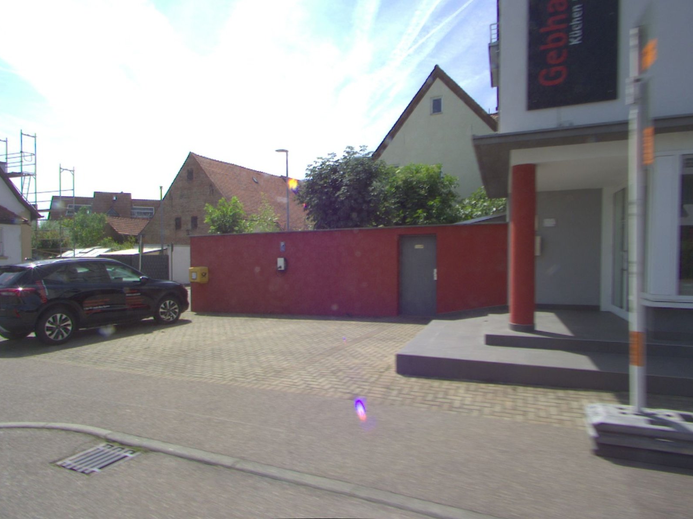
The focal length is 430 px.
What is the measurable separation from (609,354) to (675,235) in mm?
1586

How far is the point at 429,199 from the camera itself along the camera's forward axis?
55.3 ft

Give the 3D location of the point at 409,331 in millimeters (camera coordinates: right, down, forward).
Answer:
(1246, 1387, 8587)

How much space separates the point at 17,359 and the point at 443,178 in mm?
15201

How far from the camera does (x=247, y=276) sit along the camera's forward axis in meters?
12.4

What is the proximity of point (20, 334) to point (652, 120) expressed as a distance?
11039 mm

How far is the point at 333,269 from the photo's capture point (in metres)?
11.1

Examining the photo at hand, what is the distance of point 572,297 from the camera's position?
8.60 m

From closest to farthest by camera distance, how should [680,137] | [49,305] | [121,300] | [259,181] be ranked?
[680,137] < [49,305] < [121,300] < [259,181]

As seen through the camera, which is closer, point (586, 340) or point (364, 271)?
point (586, 340)

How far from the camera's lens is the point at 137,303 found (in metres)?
9.59

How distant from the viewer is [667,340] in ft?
18.2

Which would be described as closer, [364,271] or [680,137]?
[680,137]

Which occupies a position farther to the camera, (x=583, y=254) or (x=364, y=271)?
(x=364, y=271)

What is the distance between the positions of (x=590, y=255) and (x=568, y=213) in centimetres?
89

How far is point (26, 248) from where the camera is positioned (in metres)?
20.7

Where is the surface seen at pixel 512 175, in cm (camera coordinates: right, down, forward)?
(263, -128, 696)

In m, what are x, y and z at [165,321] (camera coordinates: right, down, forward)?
(-4.49, 1.49, 10.26)

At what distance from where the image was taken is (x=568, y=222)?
858 centimetres

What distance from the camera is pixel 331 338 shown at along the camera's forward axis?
815cm

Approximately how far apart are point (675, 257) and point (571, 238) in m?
3.19

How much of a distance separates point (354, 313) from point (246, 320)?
279cm

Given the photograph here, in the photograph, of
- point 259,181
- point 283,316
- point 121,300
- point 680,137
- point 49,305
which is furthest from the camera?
point 259,181
